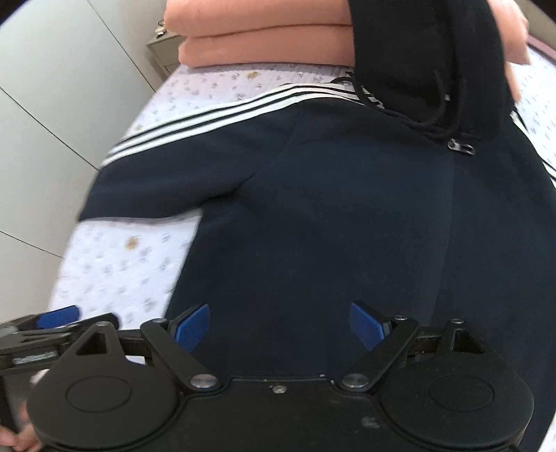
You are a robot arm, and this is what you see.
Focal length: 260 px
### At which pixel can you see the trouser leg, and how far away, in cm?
I don't see the trouser leg anywhere in the frame.

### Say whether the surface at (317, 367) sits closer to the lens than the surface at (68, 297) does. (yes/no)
yes

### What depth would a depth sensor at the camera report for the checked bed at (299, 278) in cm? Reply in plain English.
I don't see any checked bed in this image.

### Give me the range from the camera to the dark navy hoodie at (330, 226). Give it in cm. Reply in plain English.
It's roughly 26.1 centimetres from the lens.

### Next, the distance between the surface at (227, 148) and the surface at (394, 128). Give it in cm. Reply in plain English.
My estimate is 21.7 centimetres.

